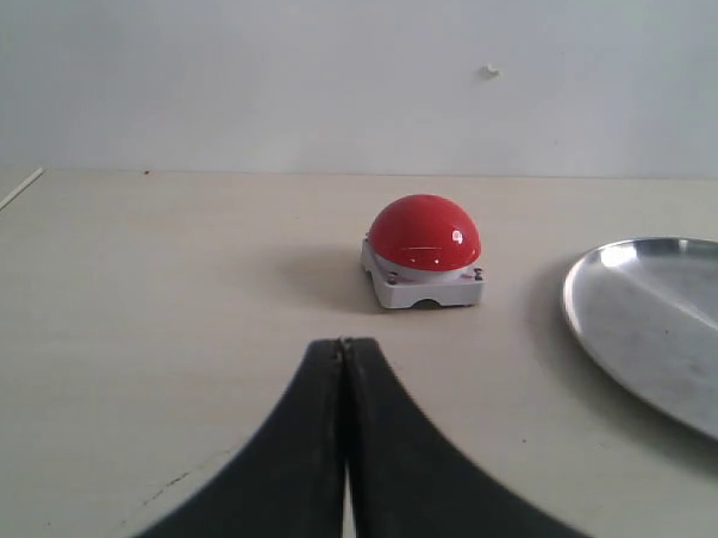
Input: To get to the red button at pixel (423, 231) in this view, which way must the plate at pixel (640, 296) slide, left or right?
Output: left
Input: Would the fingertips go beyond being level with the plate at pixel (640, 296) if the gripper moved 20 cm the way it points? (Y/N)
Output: N
